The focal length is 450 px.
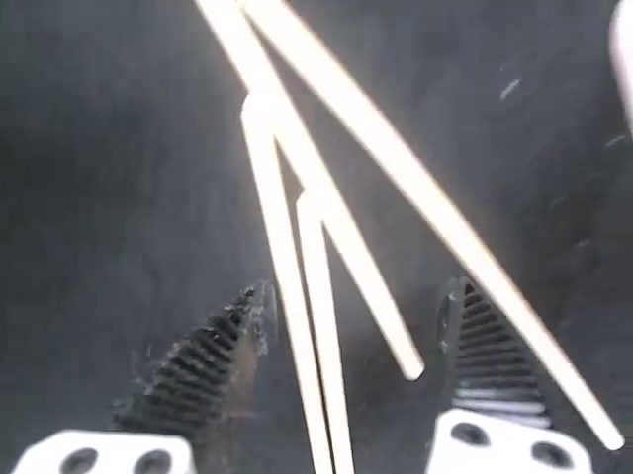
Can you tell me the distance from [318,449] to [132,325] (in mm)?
78

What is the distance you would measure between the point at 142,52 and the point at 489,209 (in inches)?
4.11

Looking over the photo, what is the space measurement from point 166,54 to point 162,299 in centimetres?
6.9

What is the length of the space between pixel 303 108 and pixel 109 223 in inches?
2.47

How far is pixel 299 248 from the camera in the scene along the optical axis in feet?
0.436

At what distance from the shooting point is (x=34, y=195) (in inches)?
4.79

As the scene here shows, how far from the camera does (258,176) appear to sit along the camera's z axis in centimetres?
12.5

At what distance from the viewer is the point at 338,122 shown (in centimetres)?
12.2

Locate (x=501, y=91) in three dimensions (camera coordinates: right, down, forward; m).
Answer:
(0.052, -0.038, 0.123)

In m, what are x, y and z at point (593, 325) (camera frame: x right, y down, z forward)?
(0.094, 0.032, 0.150)

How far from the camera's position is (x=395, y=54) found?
0.118m

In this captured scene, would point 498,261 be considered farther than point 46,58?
Yes

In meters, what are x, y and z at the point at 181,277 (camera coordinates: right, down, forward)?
(-0.038, 0.014, 0.133)

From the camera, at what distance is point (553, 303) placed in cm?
14.6

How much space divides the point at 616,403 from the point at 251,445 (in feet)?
0.432

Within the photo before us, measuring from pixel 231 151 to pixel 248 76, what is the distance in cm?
2.0

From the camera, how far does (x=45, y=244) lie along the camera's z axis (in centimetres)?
12.6

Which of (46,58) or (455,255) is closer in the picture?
(46,58)

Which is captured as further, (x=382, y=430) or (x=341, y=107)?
(x=382, y=430)

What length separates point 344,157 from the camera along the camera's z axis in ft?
0.412

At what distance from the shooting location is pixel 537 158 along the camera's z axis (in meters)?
0.130
